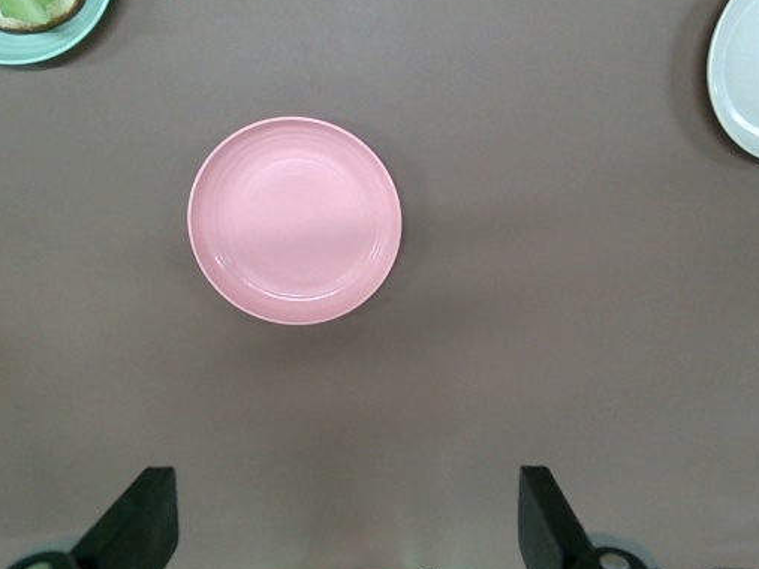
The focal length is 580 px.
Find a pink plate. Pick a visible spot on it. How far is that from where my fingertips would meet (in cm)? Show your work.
Where the fingertips would meet: pixel (350, 478), depth ≈ 16.4 cm
Pink plate: pixel (294, 201), depth ≈ 55.7 cm
Ahead = object depth − fingertip depth = 55.7 − 16.4 = 39.3 cm
Right of the fingertips ≈ -7.8 cm
Down from the fingertips ≈ -11.8 cm
Total distance = √(ahead² + right² + down²) = √(39.3² + (-7.8)² + (-11.8)²) = 41.8 cm
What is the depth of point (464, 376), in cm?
61.7
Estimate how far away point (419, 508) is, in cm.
65.7
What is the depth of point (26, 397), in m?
0.596
